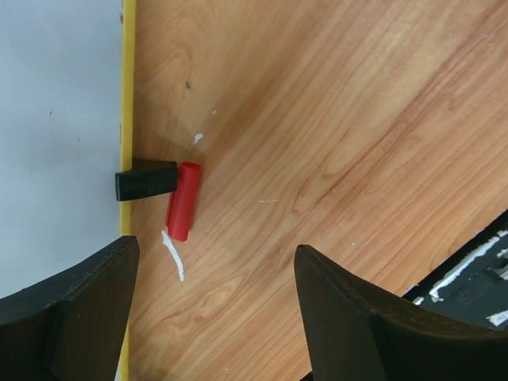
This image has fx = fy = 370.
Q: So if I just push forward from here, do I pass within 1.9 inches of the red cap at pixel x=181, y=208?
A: Yes.
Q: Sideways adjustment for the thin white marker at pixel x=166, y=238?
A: 1.2 inches left.
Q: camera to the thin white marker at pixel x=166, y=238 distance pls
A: 8.5 inches.
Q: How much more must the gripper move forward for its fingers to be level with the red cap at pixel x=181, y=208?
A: 1.7 inches.
